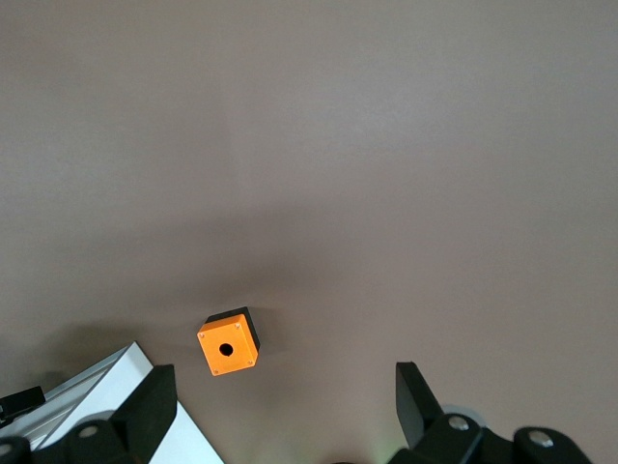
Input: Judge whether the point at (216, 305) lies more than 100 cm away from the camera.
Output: no
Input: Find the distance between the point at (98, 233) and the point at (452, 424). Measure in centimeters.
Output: about 64.6 cm
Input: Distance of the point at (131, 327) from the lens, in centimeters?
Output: about 64.8 cm
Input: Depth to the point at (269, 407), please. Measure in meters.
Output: about 0.676 m
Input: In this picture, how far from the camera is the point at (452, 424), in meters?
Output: about 0.103 m
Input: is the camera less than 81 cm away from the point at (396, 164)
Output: yes
